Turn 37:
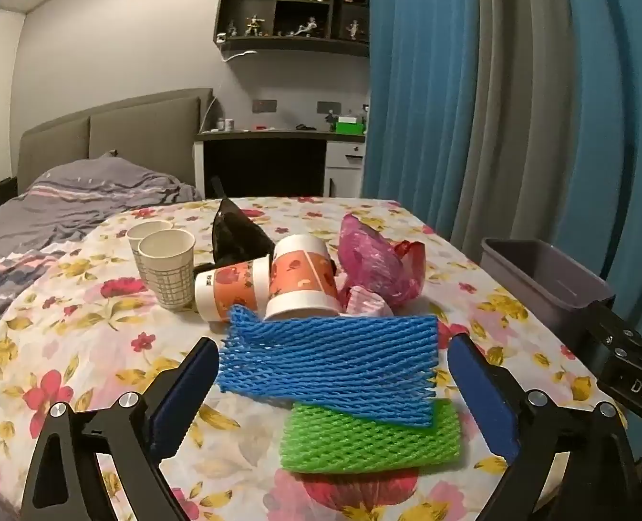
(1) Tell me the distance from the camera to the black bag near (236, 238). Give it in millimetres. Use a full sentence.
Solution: The black bag near (236, 238) sits 308 mm from the camera.
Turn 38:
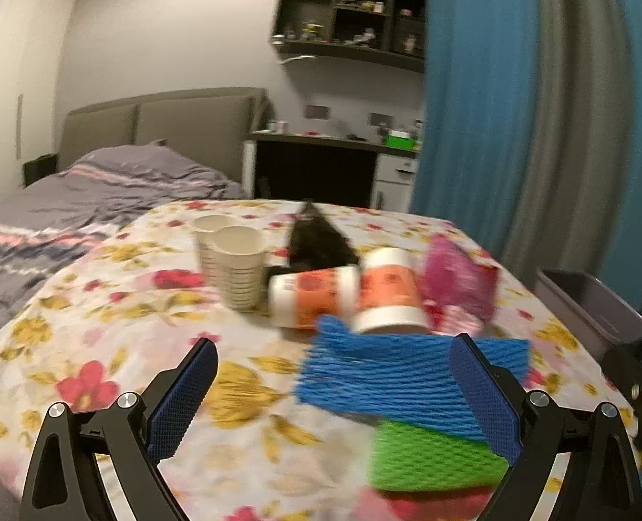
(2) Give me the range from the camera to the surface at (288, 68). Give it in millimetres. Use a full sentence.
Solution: The depth of the surface at (288, 68) is 1715 mm.
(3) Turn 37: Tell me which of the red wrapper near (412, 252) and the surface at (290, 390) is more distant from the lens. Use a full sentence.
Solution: Of the red wrapper near (412, 252) and the surface at (290, 390), the one farther from the camera is the red wrapper near (412, 252).
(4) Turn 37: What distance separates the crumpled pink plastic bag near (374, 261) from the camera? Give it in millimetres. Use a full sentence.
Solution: The camera's distance to the crumpled pink plastic bag near (374, 261) comes out to 261 mm.
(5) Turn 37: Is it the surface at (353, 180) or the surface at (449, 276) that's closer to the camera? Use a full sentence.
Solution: Weighing the surface at (353, 180) against the surface at (449, 276) for camera distance, the nearer is the surface at (449, 276).
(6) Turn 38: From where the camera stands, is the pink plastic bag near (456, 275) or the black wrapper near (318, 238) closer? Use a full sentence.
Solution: Measured from the camera, the closer of the pink plastic bag near (456, 275) and the black wrapper near (318, 238) is the pink plastic bag.
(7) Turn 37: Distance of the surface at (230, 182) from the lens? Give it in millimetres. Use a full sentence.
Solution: From the lens, the surface at (230, 182) is about 1755 mm away.
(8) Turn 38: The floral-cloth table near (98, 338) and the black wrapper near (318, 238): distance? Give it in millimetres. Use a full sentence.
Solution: The real-world distance between the floral-cloth table near (98, 338) and the black wrapper near (318, 238) is approximately 264 mm.
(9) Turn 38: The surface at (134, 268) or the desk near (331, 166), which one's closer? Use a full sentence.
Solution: Depth-wise, of the desk near (331, 166) and the surface at (134, 268), the nearer is the surface at (134, 268).
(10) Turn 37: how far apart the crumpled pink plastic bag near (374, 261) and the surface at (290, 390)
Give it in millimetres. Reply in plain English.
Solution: Straight-line distance, the crumpled pink plastic bag near (374, 261) to the surface at (290, 390): 134 mm.
